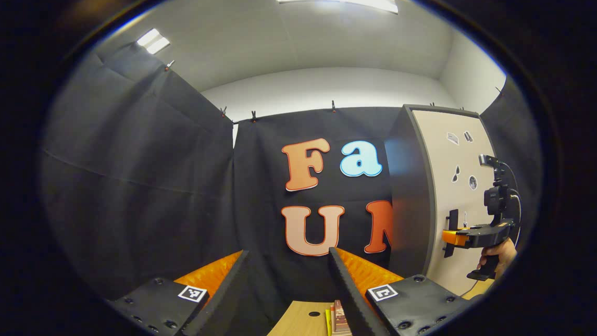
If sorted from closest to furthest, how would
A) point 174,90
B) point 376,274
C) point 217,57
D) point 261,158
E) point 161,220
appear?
1. point 376,274
2. point 161,220
3. point 174,90
4. point 261,158
5. point 217,57

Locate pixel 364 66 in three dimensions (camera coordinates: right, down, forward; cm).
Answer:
(100.3, -170.3, 187.3)

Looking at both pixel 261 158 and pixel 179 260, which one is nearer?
pixel 179 260

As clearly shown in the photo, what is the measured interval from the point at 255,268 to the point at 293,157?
748 millimetres

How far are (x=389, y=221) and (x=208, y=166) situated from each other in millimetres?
963

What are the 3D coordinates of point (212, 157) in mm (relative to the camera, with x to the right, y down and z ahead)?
(-471, -72, 824)

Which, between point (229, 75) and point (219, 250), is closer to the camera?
point (219, 250)

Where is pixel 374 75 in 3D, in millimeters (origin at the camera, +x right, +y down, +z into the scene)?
(1087, -1480, 1827)

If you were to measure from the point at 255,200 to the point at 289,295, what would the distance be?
0.711 metres

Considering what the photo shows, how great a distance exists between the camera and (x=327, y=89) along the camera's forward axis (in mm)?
1867

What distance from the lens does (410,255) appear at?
38.8 cm

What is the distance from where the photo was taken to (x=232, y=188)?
908 millimetres

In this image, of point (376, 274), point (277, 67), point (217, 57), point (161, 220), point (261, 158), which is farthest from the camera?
point (277, 67)

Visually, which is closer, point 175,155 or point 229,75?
point 175,155

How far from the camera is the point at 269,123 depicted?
1.069 m

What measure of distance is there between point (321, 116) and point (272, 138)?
35.0 cm

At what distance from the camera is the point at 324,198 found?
810mm

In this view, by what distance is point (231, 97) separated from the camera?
6.840 feet

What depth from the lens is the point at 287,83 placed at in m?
1.976

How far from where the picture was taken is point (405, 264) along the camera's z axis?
40.4 cm

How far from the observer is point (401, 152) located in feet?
1.787

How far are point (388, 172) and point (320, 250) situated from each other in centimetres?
56.7

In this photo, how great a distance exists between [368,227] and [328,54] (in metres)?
2.295
